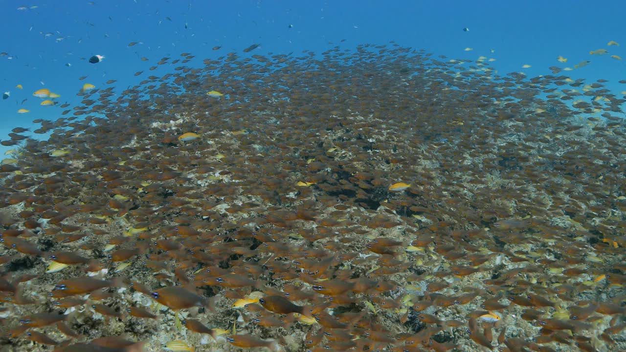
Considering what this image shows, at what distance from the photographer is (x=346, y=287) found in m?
3.81

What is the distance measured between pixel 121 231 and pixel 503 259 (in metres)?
8.88

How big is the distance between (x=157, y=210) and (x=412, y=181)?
6606 mm

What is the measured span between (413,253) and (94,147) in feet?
33.1

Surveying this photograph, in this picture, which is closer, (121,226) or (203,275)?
(203,275)

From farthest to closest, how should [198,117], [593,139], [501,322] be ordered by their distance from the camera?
1. [593,139]
2. [198,117]
3. [501,322]

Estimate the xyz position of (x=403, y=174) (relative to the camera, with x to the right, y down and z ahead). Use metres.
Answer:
(2.54, -0.03, 8.13)

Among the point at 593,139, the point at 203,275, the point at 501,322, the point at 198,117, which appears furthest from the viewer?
the point at 593,139

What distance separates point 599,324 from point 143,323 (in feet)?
27.7

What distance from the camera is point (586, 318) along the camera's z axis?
4.75m

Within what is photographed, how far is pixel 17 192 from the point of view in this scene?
267 inches

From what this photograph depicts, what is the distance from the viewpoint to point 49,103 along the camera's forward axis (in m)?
12.3

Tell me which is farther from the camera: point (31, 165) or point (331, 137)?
point (331, 137)

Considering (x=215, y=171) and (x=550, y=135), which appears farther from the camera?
(x=550, y=135)

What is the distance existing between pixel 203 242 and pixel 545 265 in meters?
7.48

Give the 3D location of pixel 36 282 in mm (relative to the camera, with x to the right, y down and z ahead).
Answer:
(-4507, 1736, 4707)

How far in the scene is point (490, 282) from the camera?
5.38 m

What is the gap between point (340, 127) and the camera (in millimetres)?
11742

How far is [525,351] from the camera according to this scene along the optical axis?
4320 millimetres

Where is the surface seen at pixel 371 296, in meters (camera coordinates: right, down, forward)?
(1.05, 2.16, 5.20)

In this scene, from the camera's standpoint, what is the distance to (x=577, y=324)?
169 inches

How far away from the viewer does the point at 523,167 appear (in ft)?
39.2

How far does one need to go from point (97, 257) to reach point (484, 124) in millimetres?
14236
